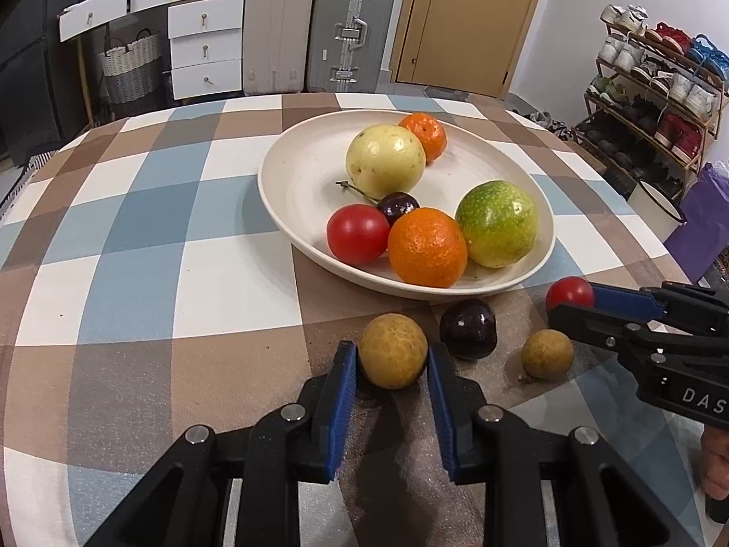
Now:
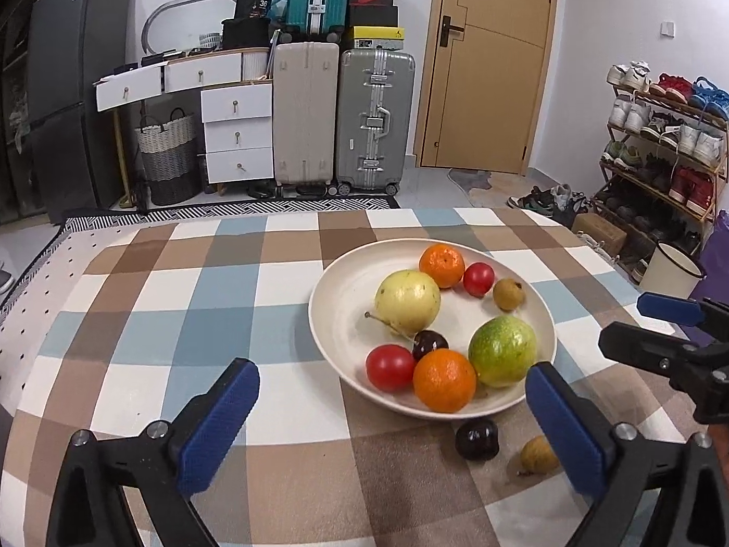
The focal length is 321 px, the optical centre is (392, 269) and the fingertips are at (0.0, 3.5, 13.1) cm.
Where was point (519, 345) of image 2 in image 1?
[521, 211]
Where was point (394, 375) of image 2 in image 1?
[363, 240]
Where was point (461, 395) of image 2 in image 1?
[450, 264]
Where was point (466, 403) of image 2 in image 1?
[455, 279]
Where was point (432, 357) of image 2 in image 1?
[414, 215]
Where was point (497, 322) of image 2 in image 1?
[493, 184]
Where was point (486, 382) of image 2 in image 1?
[477, 257]
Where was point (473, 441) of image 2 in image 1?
[464, 327]
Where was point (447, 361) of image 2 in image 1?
[433, 220]
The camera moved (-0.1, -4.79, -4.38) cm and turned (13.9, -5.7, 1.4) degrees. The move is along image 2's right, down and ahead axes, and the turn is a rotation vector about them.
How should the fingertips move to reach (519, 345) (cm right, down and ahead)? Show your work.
Same point in image 1: (521, 211)
Lens distortion: too large to triangulate
Depth ≈ 20.8 cm
Right of the camera ≈ 8.9 cm
Down from the camera ≈ 5.3 cm
From the fingertips = (right, down, depth) - fingertips = (8.9, 5.3, 20.8) - (0.0, 3.5, 13.1) = (8.9, 1.8, 7.7) cm
Between the fingers? no
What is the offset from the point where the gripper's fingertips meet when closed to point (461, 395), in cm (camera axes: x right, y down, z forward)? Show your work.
Same point in image 1: (450, 264)
Lens distortion: too large to triangulate
Depth ≈ 19.7 cm
Right of the camera ≈ 4.5 cm
Down from the camera ≈ 8.3 cm
From the fingertips = (right, down, depth) - fingertips = (4.5, 8.3, 19.7) - (0.0, 3.5, 13.1) = (4.5, 4.8, 6.6) cm
Between the fingers? no
